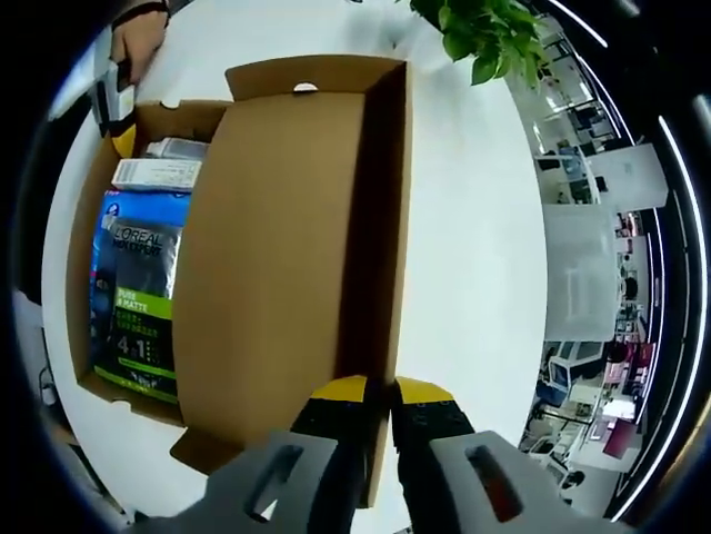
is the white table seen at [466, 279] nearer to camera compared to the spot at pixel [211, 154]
no
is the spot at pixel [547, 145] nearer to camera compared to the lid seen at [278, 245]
no
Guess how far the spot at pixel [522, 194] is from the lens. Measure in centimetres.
About 51.9 cm.
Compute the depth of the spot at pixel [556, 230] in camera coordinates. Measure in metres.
About 0.605 m.
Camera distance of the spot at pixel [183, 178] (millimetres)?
153 mm from the camera.
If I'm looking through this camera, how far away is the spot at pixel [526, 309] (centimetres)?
Maybe 48.6 cm.
